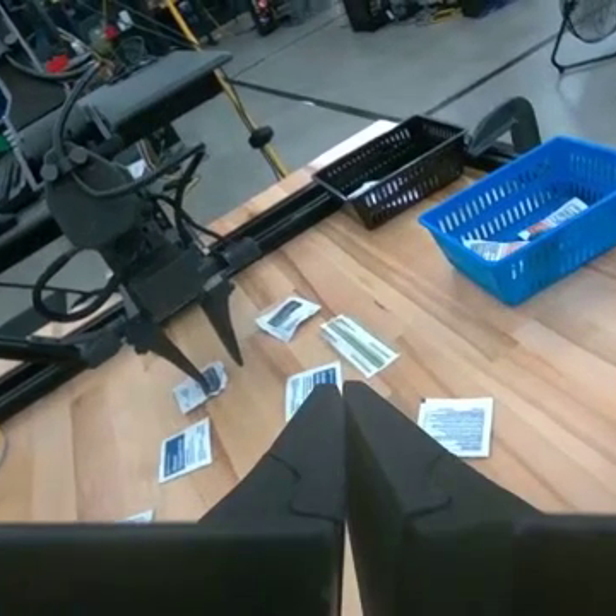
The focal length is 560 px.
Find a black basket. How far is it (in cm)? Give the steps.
Location: (413, 171)
Edges: (345, 200), (463, 131)
Size in pixels = √((463 - 345)² + (200 - 131)²) = 137 px
Real size ≈ 14.6 cm
Distance from the camera = focal length · real size / size in pixels = 560 · 14.6 / 137 = 59.7 cm
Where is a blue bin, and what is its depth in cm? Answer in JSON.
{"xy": [572, 168], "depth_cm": 48.6}
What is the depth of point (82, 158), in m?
0.393
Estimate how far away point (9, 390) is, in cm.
65.8
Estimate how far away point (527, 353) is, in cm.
39.7
